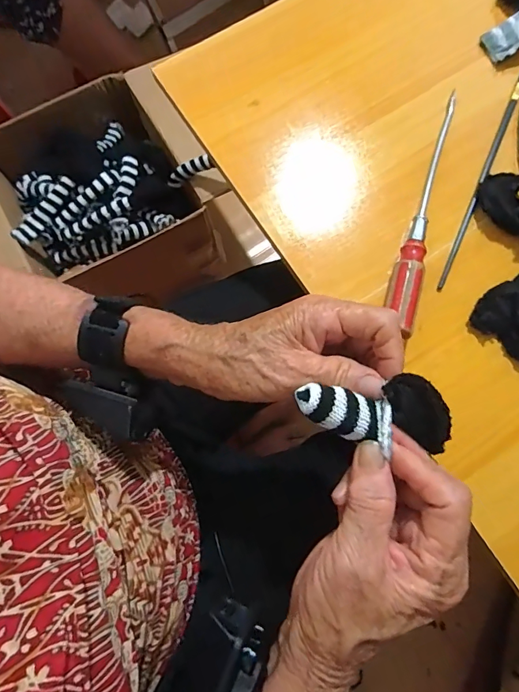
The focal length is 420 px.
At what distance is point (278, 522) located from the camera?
382 millimetres

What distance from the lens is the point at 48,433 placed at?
272mm

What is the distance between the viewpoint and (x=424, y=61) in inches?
15.75

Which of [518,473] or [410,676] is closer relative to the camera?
[518,473]

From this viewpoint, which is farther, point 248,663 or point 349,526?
point 248,663

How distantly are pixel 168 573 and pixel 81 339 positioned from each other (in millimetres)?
183

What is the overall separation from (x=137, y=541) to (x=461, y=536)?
21.6cm

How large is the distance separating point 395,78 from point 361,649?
1.483ft

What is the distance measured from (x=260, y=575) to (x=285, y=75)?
17.77 inches

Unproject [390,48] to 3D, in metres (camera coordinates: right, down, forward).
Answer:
(0.130, -0.295, 0.404)

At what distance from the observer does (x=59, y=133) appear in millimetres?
710

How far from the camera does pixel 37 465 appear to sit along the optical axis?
239 mm

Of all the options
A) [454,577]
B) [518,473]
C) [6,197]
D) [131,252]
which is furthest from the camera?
[6,197]

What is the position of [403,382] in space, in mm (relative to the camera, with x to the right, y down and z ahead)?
(78, 20, 225)

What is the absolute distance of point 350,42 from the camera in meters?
0.402

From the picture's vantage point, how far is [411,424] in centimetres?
22.6

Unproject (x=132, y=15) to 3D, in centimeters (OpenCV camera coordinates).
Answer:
(-31.0, -81.2, 102.1)

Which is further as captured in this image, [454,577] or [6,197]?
[6,197]

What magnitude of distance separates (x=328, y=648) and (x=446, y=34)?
0.522 m

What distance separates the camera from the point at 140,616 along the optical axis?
294 mm

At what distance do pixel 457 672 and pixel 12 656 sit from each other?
798 millimetres

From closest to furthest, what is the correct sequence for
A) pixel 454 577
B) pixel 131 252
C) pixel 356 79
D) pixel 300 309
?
pixel 454 577
pixel 300 309
pixel 356 79
pixel 131 252

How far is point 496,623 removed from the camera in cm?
71.3
